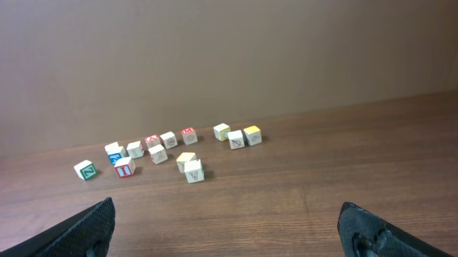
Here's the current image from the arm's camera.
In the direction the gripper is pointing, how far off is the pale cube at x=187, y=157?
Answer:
323 mm.
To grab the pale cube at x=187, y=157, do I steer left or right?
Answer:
I'd say left.
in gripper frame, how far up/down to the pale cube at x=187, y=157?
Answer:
Shift 174 mm down.
